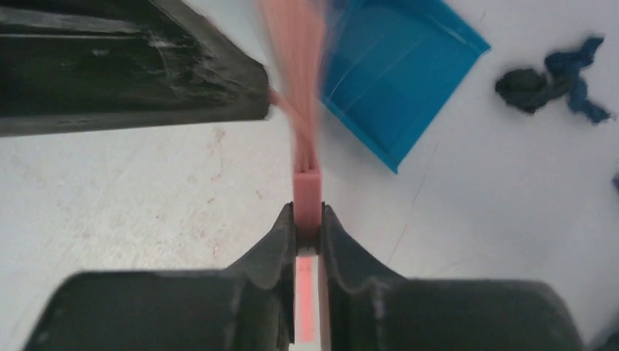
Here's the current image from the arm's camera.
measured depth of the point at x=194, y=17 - 3.1 inches
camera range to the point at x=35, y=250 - 9.1 inches
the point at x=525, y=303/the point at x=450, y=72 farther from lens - the point at x=450, y=72
